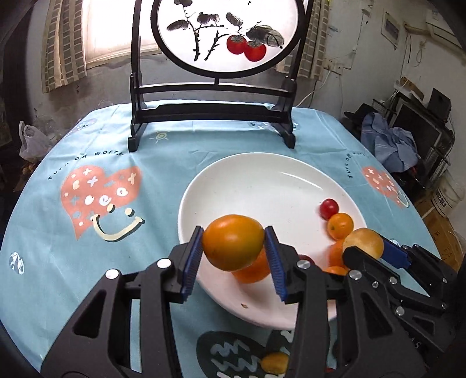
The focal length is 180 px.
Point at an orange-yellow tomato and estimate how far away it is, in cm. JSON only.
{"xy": [232, 241], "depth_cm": 9.7}
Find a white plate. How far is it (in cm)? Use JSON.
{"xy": [262, 180], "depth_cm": 27.7}
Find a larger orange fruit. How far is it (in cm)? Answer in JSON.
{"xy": [256, 267], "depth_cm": 14.8}
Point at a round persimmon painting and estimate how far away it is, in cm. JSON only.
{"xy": [227, 32], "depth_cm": 25.3}
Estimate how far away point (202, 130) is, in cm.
38.2
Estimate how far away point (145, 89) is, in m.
0.30
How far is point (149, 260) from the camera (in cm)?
17.0
